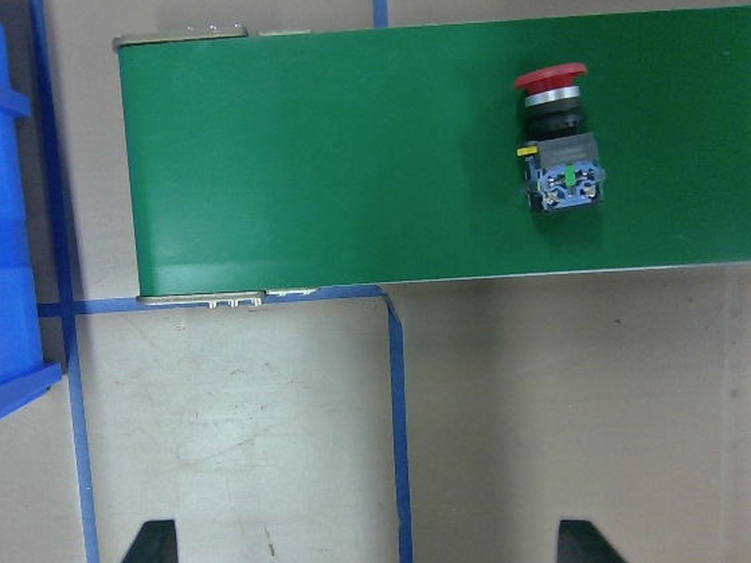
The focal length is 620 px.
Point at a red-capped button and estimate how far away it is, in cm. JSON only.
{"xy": [558, 77], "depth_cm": 35.5}
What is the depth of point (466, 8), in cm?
43.1
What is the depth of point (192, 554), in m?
0.48
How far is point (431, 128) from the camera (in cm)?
37.5
